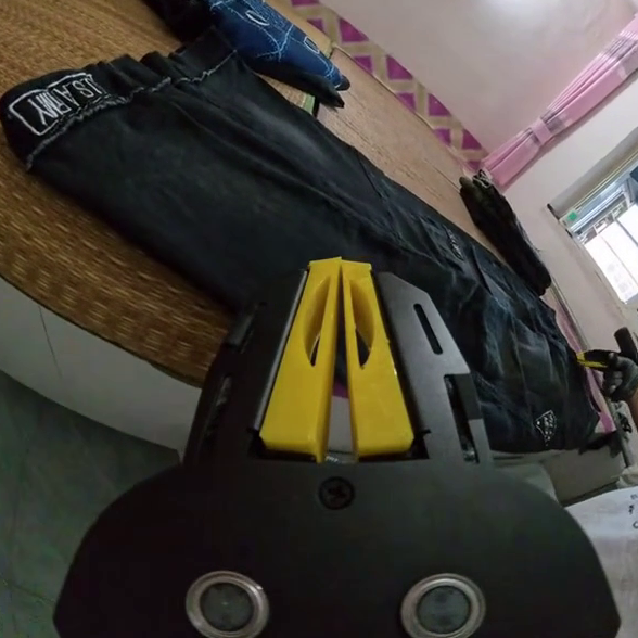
please estimate depth for the surface at (456, 76)
1) 62.4 inches 2) 41.0 inches 3) 144.2 inches 4) 94.9 inches

1) 62.4 inches

Which is closer: the surface at (240, 67), the surface at (396, 51)?
1) the surface at (396, 51) 2) the surface at (240, 67)

2) the surface at (240, 67)

Quick sanity check: the surface at (576, 372) more than 10 inches out from the camera?
1) Yes 2) No

1) Yes

am i right that the surface at (204, 34) is further from camera than the surface at (552, 151)
1) No 2) Yes

1) No

